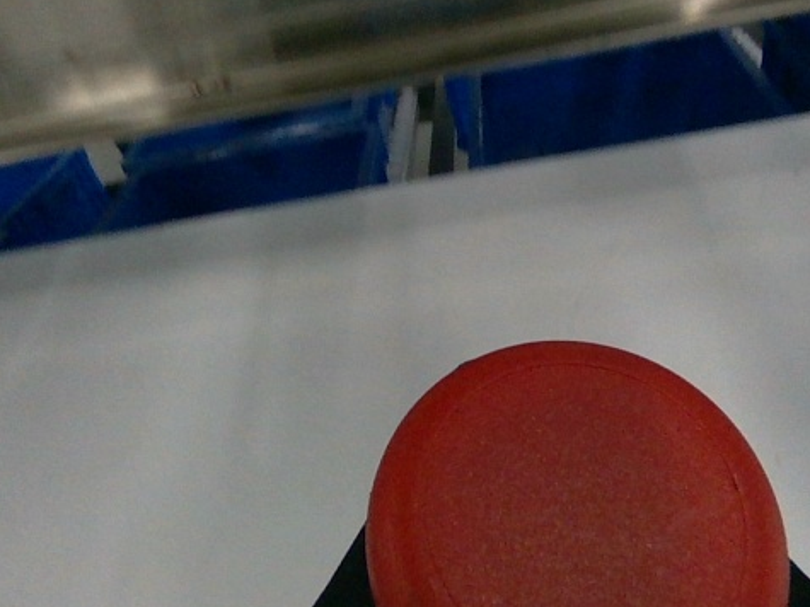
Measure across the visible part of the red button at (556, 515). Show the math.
Real size ≈ 3.6 cm
Edges: (369, 515), (778, 515)
Size in pixels = 778 − 369 = 409 px
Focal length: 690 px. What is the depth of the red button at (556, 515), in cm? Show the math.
Depth = focal length × real size / size in pixels = 690 × 3.6 / 409 = 6.1 cm
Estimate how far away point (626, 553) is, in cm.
5.7
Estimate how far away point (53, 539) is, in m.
0.25
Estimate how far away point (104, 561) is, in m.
0.24
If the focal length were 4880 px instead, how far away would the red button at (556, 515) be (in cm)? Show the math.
Depth = focal length × real size / size in pixels = 4880 × 3.6 / 409 = 43.0 cm
